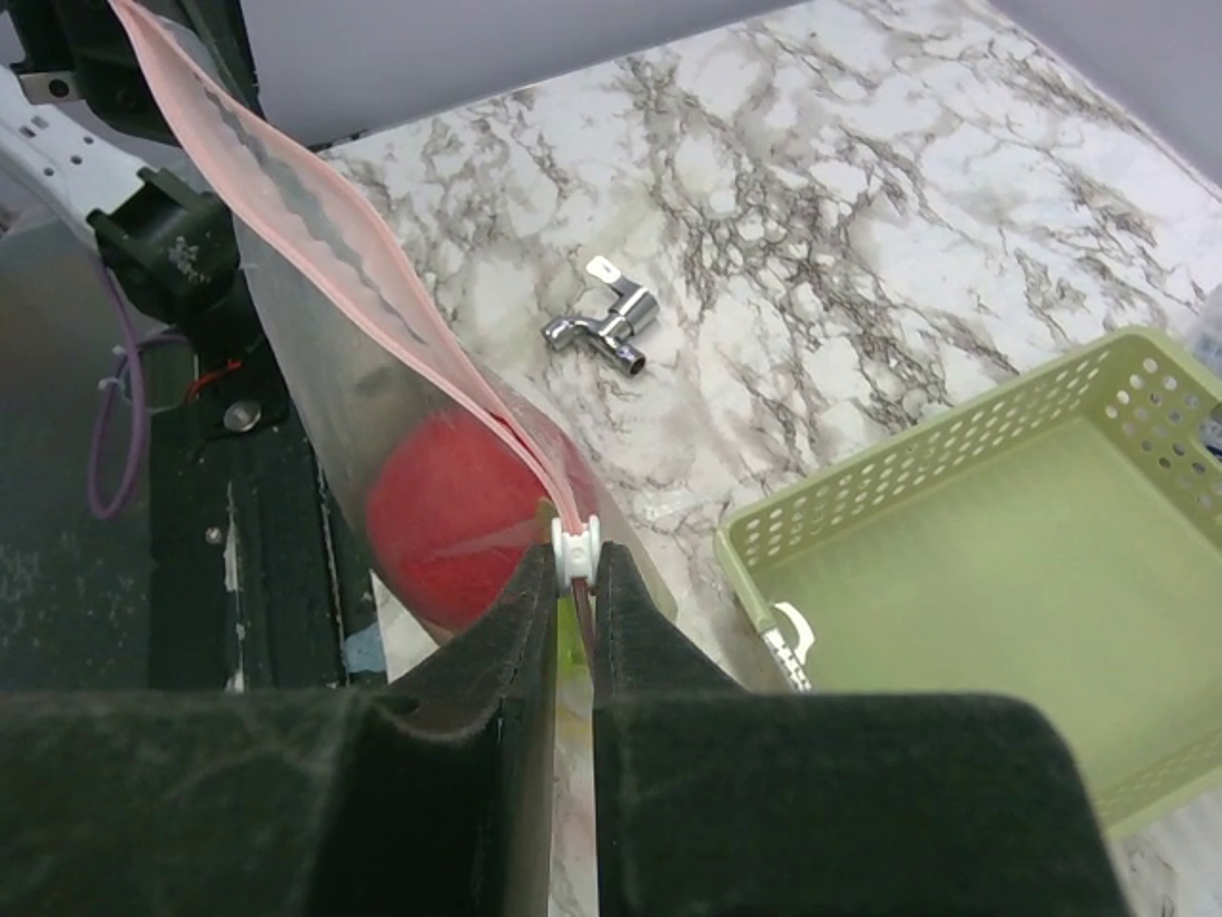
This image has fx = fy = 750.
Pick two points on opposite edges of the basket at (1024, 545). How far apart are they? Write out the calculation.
True span ≈ 21.3 cm
Opposite edges: (943, 415), (1139, 823)
Span in the image = √((1139 − 943)² + (823 − 415)²) = 453 px
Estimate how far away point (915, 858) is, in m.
0.03
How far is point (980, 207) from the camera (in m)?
0.61
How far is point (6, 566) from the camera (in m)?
0.55
